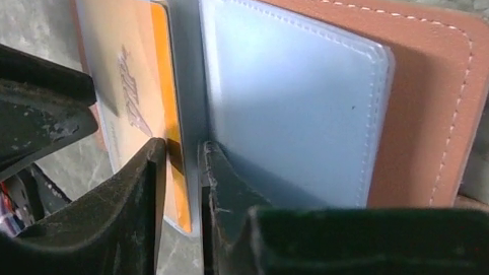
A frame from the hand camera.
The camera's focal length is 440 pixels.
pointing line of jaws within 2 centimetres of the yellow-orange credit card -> nope
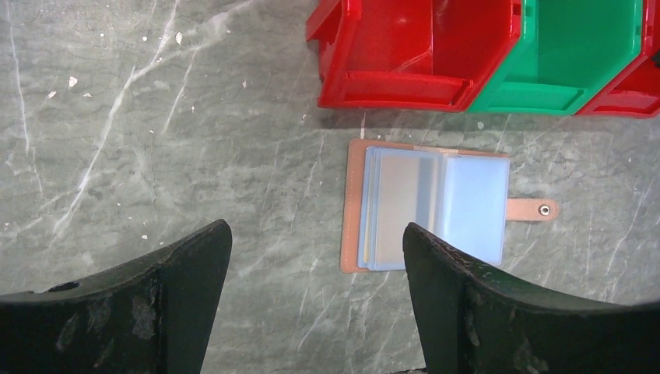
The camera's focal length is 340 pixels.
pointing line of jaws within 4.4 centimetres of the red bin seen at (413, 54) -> nope
